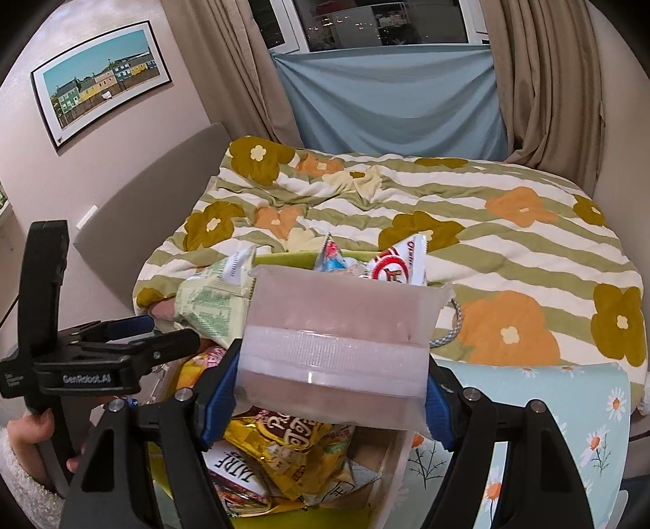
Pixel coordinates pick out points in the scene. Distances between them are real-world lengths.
Question: Please determine how far apart the spot at column 529, row 357 and the spot at column 156, row 152 are. A rough figure will do. Tell me briefly.
Answer: Roughly 160 cm.

Question: Now find how far the spot at column 477, row 247 is from the spot at column 324, row 352. A rough figure will do. Tell me briefly.
Answer: Around 64 cm.

Question: how far away is the spot at column 345, row 207 from the spot at column 201, row 161
A rough figure will do. Tell me briefly.
Answer: Best guess: 84 cm.

Question: Tell me the distance from the viewpoint to the spot at column 477, row 247. A rough figure will do. Tell me briefly.
Answer: 58 cm.

